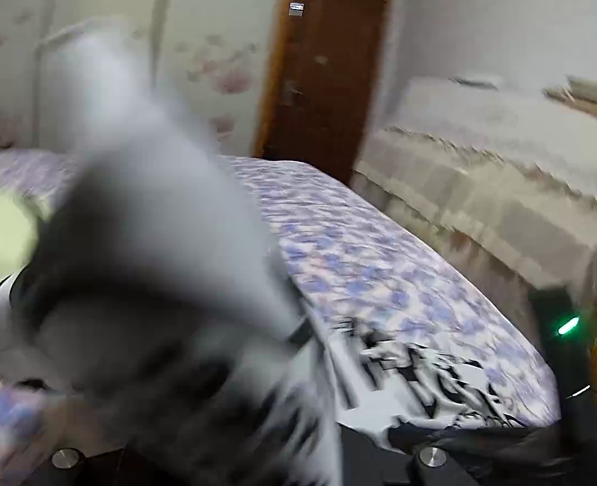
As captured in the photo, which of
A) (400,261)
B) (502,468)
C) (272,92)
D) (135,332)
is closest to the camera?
(135,332)

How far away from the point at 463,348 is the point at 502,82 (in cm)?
154.7

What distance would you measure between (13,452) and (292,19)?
112.92 inches

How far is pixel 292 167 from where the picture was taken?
4.625 ft

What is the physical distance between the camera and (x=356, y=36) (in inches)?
97.84

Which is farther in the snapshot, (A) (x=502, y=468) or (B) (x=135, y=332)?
(A) (x=502, y=468)

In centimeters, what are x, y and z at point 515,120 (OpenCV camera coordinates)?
(96.0, -54.4, 120.1)

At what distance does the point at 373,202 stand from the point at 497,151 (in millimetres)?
741

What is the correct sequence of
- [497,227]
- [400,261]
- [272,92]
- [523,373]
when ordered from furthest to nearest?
[272,92] > [497,227] > [400,261] > [523,373]

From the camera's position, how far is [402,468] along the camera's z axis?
0.218 ft

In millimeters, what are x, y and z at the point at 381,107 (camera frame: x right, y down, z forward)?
(730, -1147, 2703)

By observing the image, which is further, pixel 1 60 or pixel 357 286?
pixel 1 60

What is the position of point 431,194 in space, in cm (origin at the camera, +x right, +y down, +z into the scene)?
(58.6, -21.9, 141.7)

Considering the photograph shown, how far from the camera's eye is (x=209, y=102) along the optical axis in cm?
186.7

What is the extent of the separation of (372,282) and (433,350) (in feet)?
0.63

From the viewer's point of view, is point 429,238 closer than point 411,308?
No

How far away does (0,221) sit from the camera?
1.096 feet

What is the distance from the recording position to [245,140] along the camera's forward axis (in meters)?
2.05

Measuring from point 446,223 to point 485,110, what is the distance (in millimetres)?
632

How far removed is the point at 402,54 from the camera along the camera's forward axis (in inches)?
95.45

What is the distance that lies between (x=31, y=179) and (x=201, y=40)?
52.81 inches

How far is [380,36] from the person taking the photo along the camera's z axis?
99.96 inches

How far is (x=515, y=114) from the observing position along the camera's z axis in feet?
3.98
